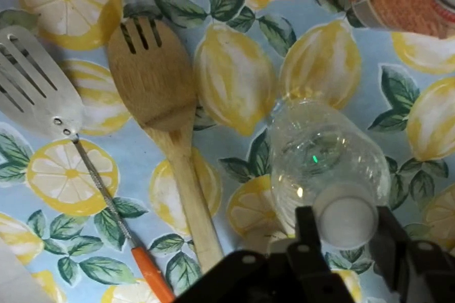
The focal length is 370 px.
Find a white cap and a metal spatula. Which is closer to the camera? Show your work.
White cap: at (347, 220), depth: about 15.7 cm
Metal spatula: at (24, 82), depth: about 29.4 cm
Depths: 15.7 < 29.4
Answer: white cap
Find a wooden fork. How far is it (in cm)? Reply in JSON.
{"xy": [157, 86], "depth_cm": 31.8}
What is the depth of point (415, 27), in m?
0.24
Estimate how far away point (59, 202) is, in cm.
35.4
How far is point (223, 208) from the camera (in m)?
0.37
